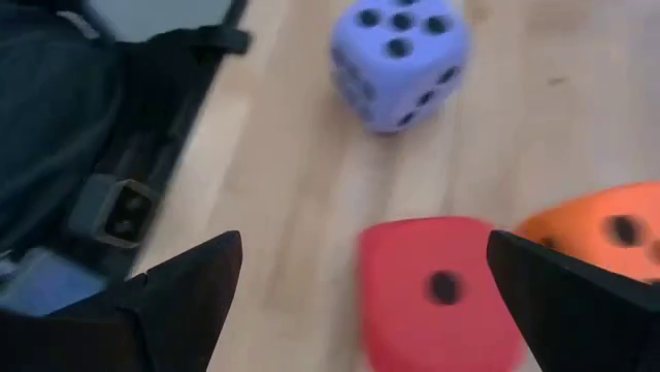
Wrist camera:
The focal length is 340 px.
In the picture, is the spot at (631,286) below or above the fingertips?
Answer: Below
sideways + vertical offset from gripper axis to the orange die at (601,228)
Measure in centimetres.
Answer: Right by 12.1 cm and down by 2.0 cm
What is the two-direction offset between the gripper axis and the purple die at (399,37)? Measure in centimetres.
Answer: Right by 3.1 cm and up by 7.1 cm
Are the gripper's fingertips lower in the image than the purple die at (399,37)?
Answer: Yes
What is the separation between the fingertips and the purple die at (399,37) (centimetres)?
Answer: 15.6 cm
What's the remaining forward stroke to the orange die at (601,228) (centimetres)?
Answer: 5.1 cm
